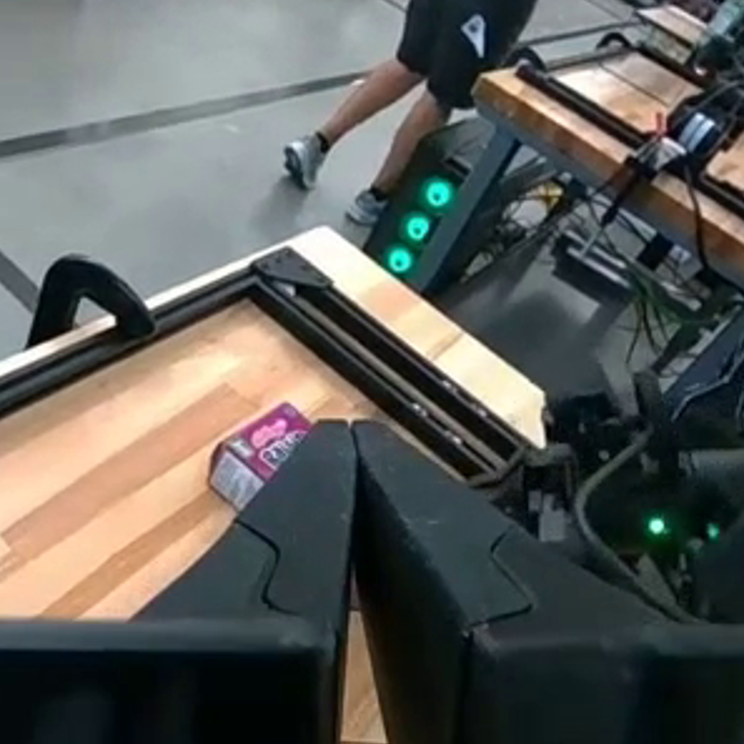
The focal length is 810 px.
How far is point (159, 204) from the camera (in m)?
2.416
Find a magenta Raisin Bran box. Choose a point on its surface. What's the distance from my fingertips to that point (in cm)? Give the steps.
Where the fingertips would meet: at (358, 461), depth ≈ 11.0 cm
Magenta Raisin Bran box: at (254, 452), depth ≈ 55.5 cm
Ahead = object depth − fingertip depth = 55.5 − 11.0 = 44.5 cm
Right of the fingertips ≈ -3.0 cm
Down from the fingertips ≈ 7.2 cm
Total distance = √(ahead² + right² + down²) = √(44.5² + (-3.0)² + 7.2²) = 45.2 cm
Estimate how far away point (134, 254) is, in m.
2.187
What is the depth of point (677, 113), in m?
1.349
